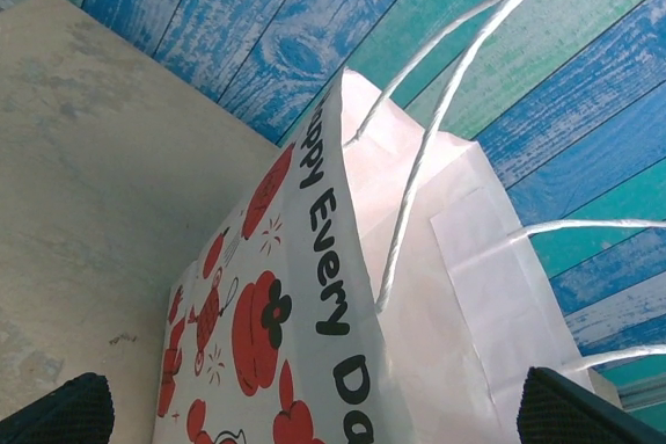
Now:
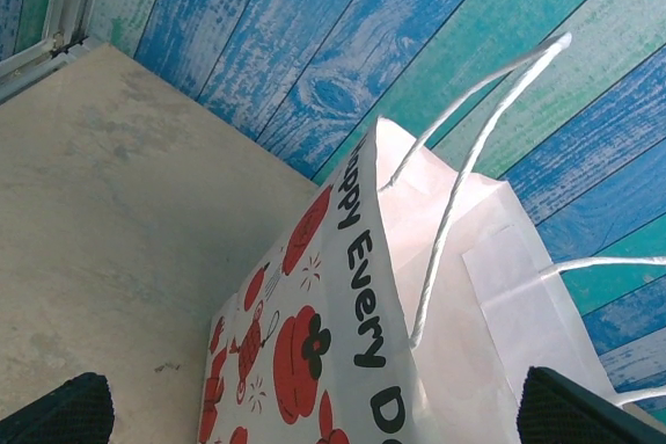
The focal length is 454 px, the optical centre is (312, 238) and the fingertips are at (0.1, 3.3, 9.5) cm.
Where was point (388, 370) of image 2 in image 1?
[352, 337]
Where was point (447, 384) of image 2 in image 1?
[413, 350]
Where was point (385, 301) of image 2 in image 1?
[349, 265]
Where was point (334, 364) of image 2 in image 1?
[295, 332]
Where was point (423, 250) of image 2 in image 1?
[390, 215]
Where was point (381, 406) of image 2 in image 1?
[345, 376]
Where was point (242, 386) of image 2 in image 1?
[200, 357]
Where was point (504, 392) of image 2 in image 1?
[470, 358]
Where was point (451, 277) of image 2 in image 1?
[418, 242]
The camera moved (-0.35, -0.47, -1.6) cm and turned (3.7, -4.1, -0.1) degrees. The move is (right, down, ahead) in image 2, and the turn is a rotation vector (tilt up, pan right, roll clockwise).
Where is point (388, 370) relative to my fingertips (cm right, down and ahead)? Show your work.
In image 1: (352, 337)
Lens distortion: small
With the camera's turn undone = (352, 337) rotated by (-3.7, 4.1, 0.1) degrees = (386, 369)
Parallax in x = 386 - 388 = -2 px, too small to triangulate
Depth by eye: about 16.6 cm
Right of the camera = (x - centre x) * depth / focal length = (388 - 312) * 16.6 / 454 = 2.8 cm
Down from the camera = (y - centre y) * depth / focal length = (370 - 238) * 16.6 / 454 = 4.8 cm
From the fingertips = (right, down, depth) - fingertips = (2.8, 4.8, 16.6) - (0.1, 3.3, 9.5) = (2.7, 1.5, 7.1) cm
Would the fingertips close on that exact spot? no
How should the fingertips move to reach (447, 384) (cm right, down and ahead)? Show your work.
In image 1: (413, 350)
Lens distortion: small
With the camera's turn undone = (413, 350) rotated by (-3.7, 4.1, 0.1) degrees = (450, 384)
Parallax in x = 450 - 447 = 3 px, too small to triangulate
Depth by eye: about 32.6 cm
Right of the camera: about 9.8 cm
Down from the camera: about 10.6 cm
From the fingertips = (right, down, depth) - fingertips = (9.8, 10.6, 32.6) - (0.1, 3.3, 9.5) = (9.7, 7.3, 23.1) cm
Would the fingertips close on that exact spot? no
